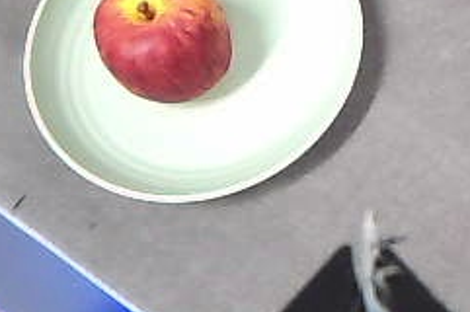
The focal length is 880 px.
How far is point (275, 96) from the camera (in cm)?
51.5
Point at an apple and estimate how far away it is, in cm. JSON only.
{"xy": [162, 32], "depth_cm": 46.7}
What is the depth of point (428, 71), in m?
0.523
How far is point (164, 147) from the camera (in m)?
0.506
